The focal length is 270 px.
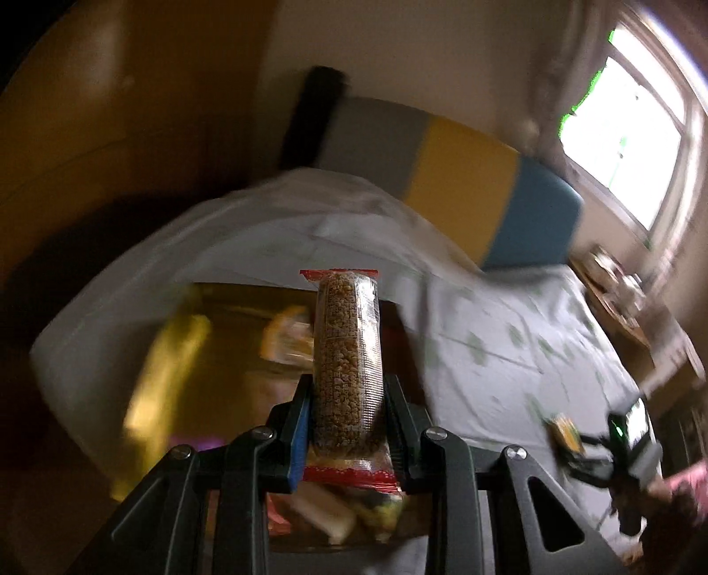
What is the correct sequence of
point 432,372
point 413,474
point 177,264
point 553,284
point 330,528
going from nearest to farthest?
point 413,474 → point 330,528 → point 432,372 → point 177,264 → point 553,284

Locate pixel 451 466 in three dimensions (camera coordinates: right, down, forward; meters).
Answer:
(0.028, 0.042, 0.060)

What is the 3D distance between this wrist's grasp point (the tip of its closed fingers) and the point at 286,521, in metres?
0.160

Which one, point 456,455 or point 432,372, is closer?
point 456,455

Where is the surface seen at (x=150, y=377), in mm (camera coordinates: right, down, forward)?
(-193, 67, 209)

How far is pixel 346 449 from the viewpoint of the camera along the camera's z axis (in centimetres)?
9.0

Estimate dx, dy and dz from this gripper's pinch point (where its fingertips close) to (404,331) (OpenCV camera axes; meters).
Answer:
(0.067, -0.008, 0.190)

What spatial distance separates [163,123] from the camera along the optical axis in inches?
24.19

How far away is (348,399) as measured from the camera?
9.8 centimetres

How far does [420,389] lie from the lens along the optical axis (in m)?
0.265

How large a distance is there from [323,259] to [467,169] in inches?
29.01

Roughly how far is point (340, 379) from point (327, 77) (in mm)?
1240

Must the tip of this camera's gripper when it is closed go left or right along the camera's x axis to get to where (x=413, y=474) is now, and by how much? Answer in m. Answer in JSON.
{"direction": "right", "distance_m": 0.019}

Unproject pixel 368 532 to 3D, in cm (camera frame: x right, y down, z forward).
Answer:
(1.9, 19.8, 18.1)

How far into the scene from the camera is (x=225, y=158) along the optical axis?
1058mm

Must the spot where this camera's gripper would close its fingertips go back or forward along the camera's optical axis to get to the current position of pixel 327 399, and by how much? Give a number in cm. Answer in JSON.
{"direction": "back", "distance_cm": 3.1}

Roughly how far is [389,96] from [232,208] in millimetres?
914

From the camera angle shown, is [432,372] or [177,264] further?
[177,264]

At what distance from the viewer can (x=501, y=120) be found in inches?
33.89

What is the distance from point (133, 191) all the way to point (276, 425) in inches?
39.04

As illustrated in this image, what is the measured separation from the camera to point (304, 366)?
28.6 centimetres

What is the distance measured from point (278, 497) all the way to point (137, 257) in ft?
1.498

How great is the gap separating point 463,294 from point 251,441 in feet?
1.689

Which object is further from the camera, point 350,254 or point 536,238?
point 536,238

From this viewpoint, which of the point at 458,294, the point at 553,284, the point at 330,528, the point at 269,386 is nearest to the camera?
the point at 330,528

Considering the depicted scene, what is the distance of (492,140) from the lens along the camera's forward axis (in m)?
0.766

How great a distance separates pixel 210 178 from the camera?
1.028 metres
